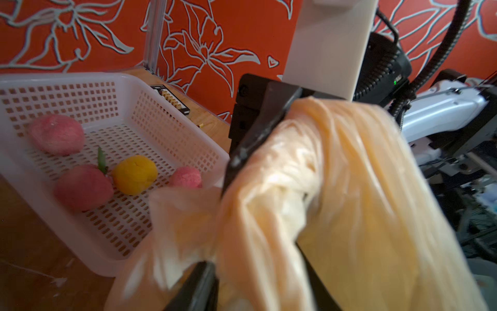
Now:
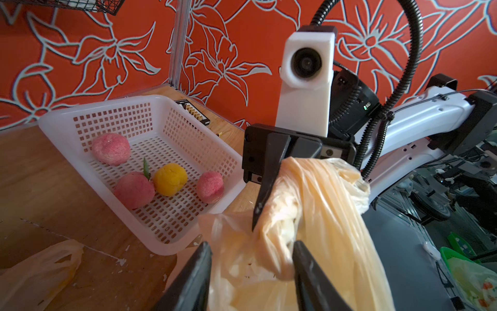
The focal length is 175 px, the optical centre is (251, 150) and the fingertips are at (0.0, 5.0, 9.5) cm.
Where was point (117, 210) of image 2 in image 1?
[49, 214]
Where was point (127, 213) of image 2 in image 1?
[62, 219]
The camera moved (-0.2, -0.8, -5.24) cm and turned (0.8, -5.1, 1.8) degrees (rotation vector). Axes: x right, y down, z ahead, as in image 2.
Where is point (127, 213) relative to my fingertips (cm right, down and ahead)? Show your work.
Match in image 1: (62, 219)
Lens distortion: small
Without the rotation = (62, 219) rotated by (-0.8, 5.1, -1.8) degrees = (94, 221)
Disparity in x = 94 - 127 = -33 px
Pixels from centre = 94 - 251 = -157 px
Depth = (focal length × move right - pixels from centre × move ahead) / disparity = (175 × (-0.2) - (-157) × (-5.24)) / (-33) = (-35 - 822.68) / (-33) = -857.68 / (-33) = 26.0 cm
Right of the camera ≈ -18.5 cm
Down from the camera ≈ 8.8 cm
From the fingertips = (right, down, depth) - fingertips = (-18.5, 8.8, 26.0) - (0.0, 5.0, 9.5) = (-18.5, 3.8, 16.5) cm
Between the fingers? no
